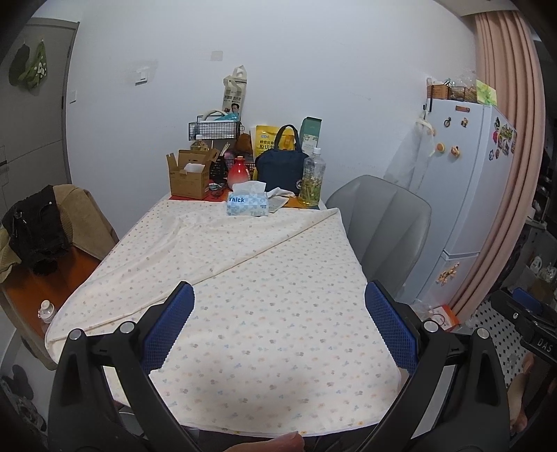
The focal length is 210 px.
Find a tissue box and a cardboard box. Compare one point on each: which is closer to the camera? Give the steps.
Tissue box: at (254, 204), depth ≈ 68.7 cm
Cardboard box: at (186, 184), depth ≈ 77.9 cm
Comparison: 68.7 < 77.9
Closer: tissue box
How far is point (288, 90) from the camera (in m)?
1.002
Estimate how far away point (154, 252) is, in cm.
46.1
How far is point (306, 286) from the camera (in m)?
0.461
